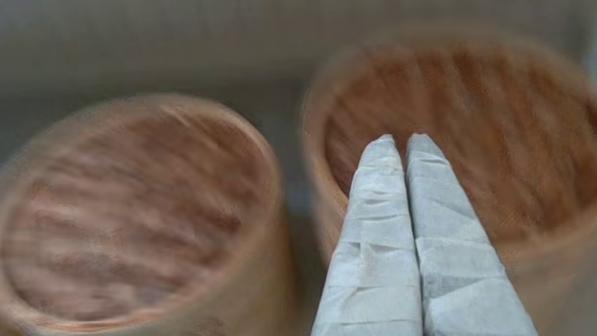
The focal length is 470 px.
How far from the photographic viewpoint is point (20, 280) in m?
0.455

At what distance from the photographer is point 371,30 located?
0.769 m

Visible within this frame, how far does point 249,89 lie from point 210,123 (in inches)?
12.96

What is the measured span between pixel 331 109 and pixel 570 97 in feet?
0.738

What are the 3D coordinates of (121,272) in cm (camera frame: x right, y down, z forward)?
(-16.1, 9.7, 45.8)

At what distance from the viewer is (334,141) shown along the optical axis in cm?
41.2

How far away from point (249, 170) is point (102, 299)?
179 mm

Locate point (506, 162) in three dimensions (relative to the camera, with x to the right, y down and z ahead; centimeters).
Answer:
(18.7, -0.5, 40.3)

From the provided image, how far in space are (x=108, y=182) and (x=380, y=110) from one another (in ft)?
0.986

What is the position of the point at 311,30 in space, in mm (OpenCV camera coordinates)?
(24, -227, 778)

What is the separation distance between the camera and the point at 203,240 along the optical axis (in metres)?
0.467

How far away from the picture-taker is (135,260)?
0.466 m

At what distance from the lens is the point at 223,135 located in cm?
53.8

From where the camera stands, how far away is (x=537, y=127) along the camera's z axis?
417mm

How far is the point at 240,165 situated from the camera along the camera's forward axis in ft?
1.687

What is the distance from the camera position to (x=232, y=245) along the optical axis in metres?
0.455
